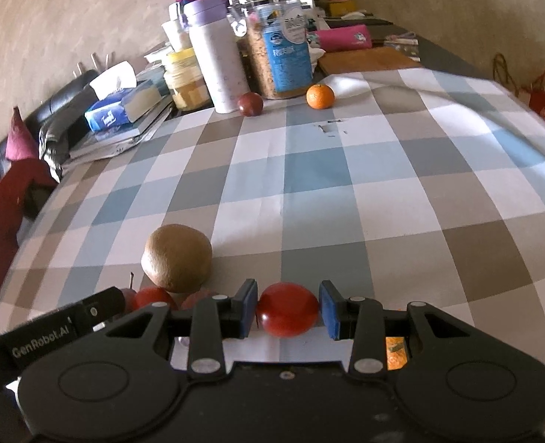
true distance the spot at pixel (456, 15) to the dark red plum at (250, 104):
152.5 centimetres
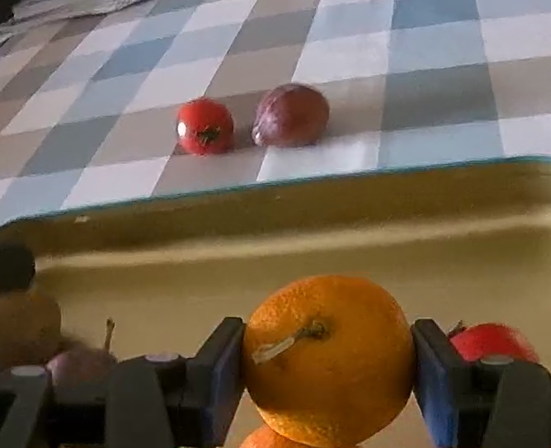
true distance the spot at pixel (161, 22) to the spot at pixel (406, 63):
28.0 centimetres
